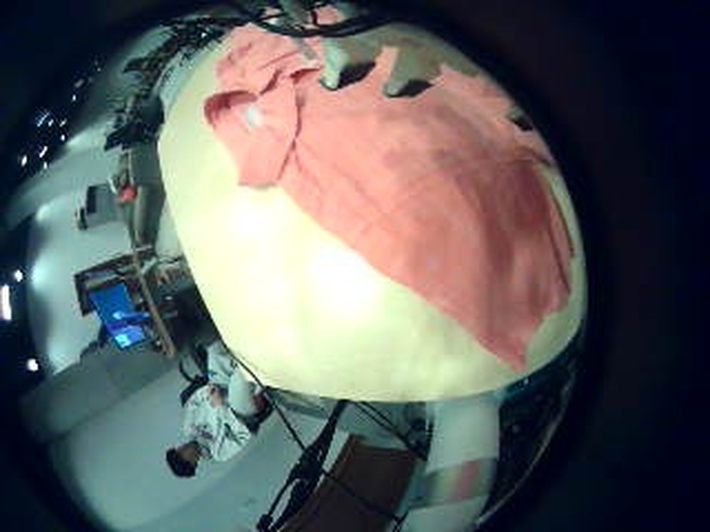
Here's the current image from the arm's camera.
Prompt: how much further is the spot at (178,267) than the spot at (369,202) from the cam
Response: Around 214.3 cm

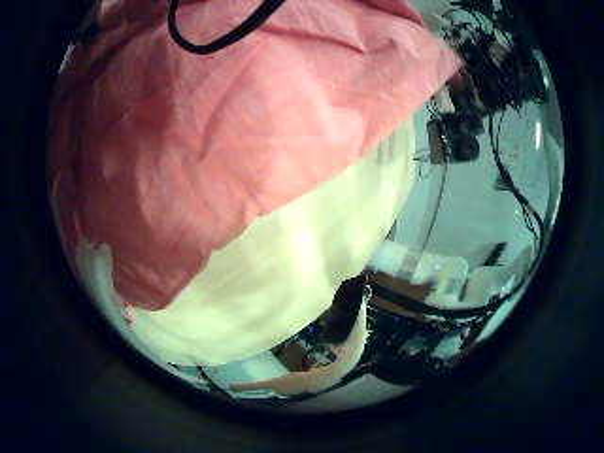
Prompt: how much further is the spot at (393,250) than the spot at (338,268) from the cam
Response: Around 10.3 cm

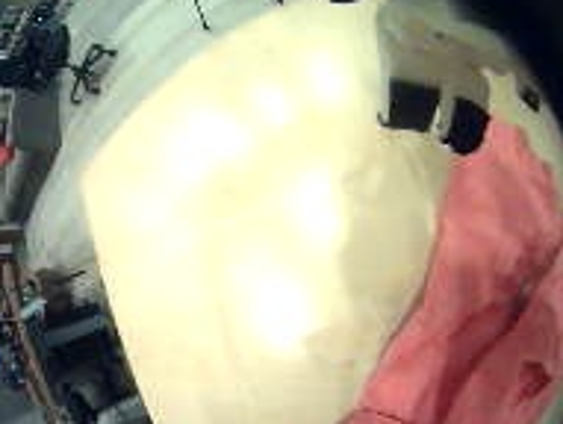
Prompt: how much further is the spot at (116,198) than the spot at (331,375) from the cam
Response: Around 9.0 cm

